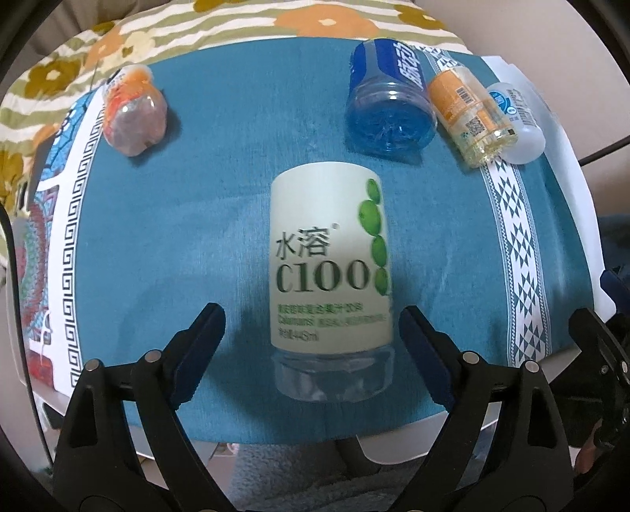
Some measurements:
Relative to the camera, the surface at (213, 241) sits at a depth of 16 centimeters.
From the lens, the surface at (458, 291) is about 16 centimeters away.
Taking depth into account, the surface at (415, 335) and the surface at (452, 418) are 5 centimeters apart.
